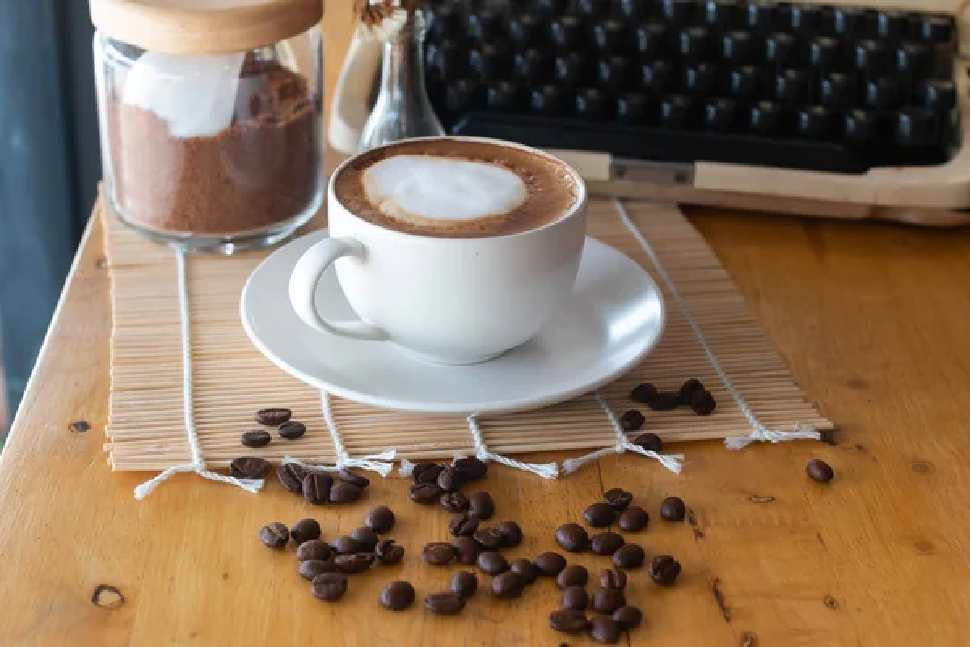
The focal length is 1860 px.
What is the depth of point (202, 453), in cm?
64.9
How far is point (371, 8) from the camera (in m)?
0.771
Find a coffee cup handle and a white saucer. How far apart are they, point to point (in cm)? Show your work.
Coffee cup handle: pixel (311, 282), depth ≈ 64.9 cm
White saucer: pixel (484, 389), depth ≈ 66.8 cm
Difference in the image plane ≈ 7.1 cm
Depth difference = 66.8 − 64.9 = 1.9 cm
Straight-line distance = √(difference in the image plane² + depth difference²) = √(7.1² + 1.9²) = 7.3 cm
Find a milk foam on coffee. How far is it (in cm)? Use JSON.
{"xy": [442, 188], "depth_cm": 67.5}
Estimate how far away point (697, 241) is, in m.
0.809
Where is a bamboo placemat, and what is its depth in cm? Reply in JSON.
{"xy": [366, 432], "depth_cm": 66.5}
